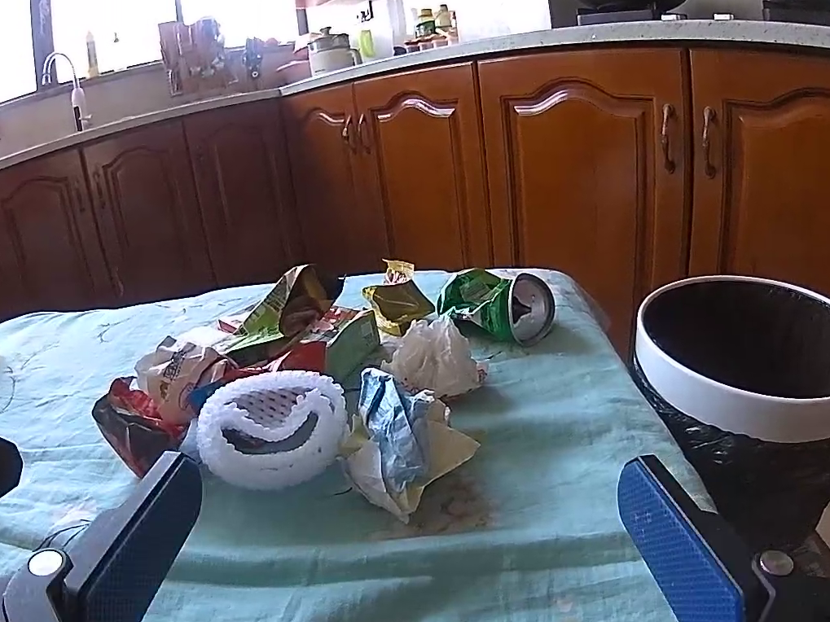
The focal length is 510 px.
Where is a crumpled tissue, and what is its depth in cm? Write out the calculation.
Pixel: (436, 359)
Edge pixels: (407, 329), (457, 396)
Size in the image = √((457 − 407)² + (396 − 329)²) = 84 px
Physical size ≈ 5.2 cm
Depth = focal length × physical size ÷ size in the image = 510 × 5.2 ÷ 84 = 31.6 cm
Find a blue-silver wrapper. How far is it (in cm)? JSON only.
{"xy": [397, 428], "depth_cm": 22.9}
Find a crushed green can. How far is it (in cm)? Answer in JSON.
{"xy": [498, 302], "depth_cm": 36.3}
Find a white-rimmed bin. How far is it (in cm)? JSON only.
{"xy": [755, 396], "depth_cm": 23.3}
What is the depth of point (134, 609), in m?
0.069
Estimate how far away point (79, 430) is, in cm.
33.0
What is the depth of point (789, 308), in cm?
35.2
